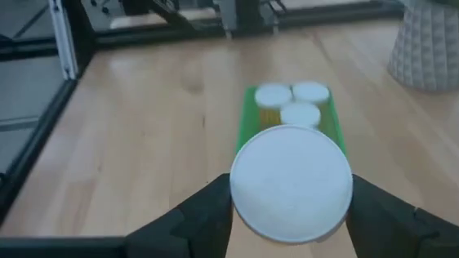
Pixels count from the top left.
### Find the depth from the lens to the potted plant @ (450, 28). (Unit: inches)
About 14.3in

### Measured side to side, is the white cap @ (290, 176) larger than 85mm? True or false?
False

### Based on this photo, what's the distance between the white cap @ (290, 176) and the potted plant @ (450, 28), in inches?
About 16.0in

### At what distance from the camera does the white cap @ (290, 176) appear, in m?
About 0.098m

